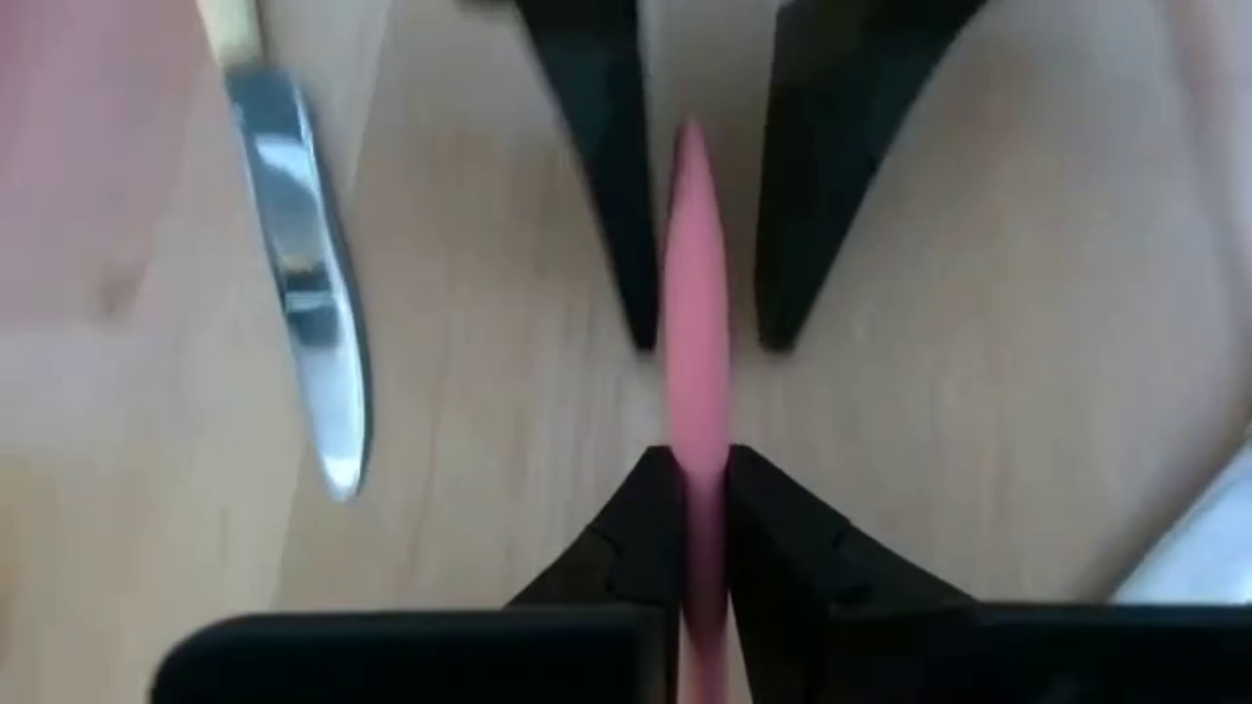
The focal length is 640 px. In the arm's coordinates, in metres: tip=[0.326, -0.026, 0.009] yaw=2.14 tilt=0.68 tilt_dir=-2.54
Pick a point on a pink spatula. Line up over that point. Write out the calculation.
Pink spatula: at (697, 329)
Going straight down, the gripper lands at: (689, 469)
Error right in the picture ≈ 0.001 m
Error up in the picture ≈ 0.021 m
Picture right, in the arm's axes = (cos(yaw), sin(yaw)) = (cos(2.14), sin(2.14)) = (-0.539, 0.842)
Picture up, in the arm's axes = (-sin(yaw), cos(yaw)) = (-0.842, -0.539)
Move = error right × picture right + error up × picture up = 0.001 × (-0.539, 0.842) + 0.021 × (-0.842, -0.539) = (-0.018, -0.010) m
New position = tip + move = (0.326, -0.026) + (-0.018, -0.010) = (0.308, -0.036) m
Distance to move = √((-0.018)² + (-0.010)²) = 0.021 m
Lined up before moving (within 0.02 m)? 0.021 ≥ 0.02, so no
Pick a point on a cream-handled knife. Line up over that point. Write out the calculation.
Cream-handled knife: at (306, 251)
Going straight down, the gripper lands at: (689, 469)
Error right in the picture ≈ -0.081 m
Error up in the picture ≈ 0.050 m
Picture right, in the arm's axes = (cos(yaw), sin(yaw)) = (cos(2.14), sin(2.14)) = (-0.539, 0.842)
Picture up, in the arm's axes = (-sin(yaw), cos(yaw)) = (-0.842, -0.539)
Move = error right × picture right + error up × picture up = -0.081 × (-0.539, 0.842) + 0.050 × (-0.842, -0.539) = (0.002, -0.095) m
New position = tip + move = (0.326, -0.026) + (0.002, -0.095) = (0.328, -0.121) m
Distance to move = √(0.002² + (-0.095)²) = 0.095 m
Lined up before moving (within 0.02 m)? 0.095 ≥ 0.02, so no
